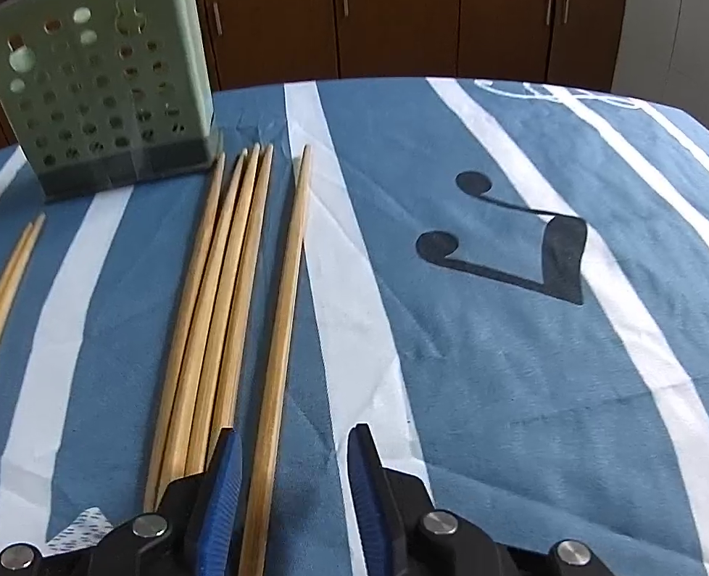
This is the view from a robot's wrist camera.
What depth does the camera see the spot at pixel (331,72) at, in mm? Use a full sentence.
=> The spot at pixel (331,72) appears at a camera distance of 1339 millimetres.
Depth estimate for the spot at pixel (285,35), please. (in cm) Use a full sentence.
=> The spot at pixel (285,35) is at a depth of 120.9 centimetres.
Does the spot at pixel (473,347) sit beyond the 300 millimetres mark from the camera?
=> No.
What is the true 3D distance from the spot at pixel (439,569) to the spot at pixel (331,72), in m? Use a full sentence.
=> In the real scene, the spot at pixel (439,569) and the spot at pixel (331,72) are separated by 1.477 metres, point to point.
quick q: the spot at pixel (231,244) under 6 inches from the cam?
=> No.
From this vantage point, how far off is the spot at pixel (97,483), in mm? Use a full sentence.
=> The spot at pixel (97,483) appears at a camera distance of 126 millimetres.
